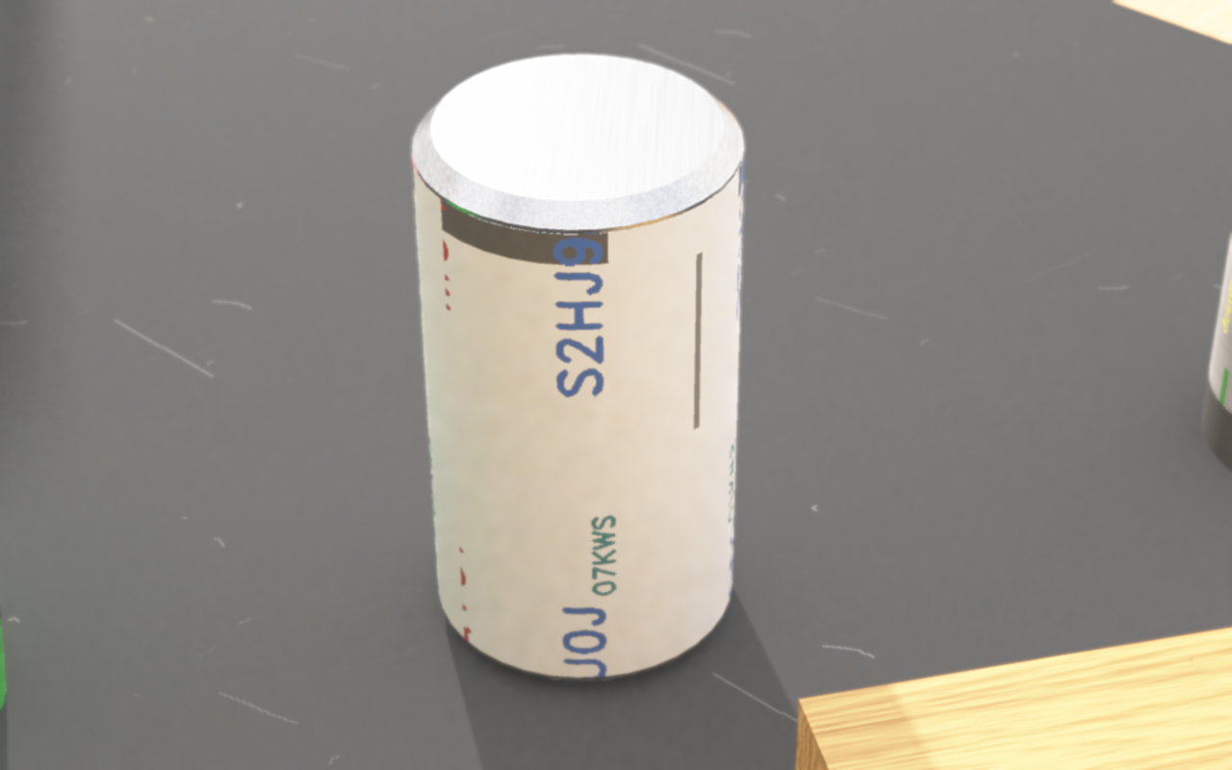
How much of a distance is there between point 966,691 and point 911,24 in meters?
0.371

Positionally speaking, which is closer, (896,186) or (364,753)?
(364,753)

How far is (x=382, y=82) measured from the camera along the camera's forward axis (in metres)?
0.762

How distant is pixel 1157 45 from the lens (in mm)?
778

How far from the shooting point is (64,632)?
555mm

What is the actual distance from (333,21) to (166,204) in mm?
118

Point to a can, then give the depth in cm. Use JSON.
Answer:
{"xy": [581, 361], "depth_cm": 48.6}

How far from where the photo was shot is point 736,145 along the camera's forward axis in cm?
49.2

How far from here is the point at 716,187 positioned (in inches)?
18.92

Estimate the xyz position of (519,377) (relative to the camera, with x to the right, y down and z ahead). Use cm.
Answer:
(-1.9, -0.1, 49.1)

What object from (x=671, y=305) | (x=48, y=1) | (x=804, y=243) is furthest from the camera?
(x=48, y=1)

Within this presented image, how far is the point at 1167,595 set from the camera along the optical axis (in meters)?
0.563

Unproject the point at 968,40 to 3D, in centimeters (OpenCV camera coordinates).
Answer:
(11.1, -10.8, 78.2)

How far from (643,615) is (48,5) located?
377mm

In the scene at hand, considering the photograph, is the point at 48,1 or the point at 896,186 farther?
the point at 48,1

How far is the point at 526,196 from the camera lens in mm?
471

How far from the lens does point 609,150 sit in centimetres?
48.5

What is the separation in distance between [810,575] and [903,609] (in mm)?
23
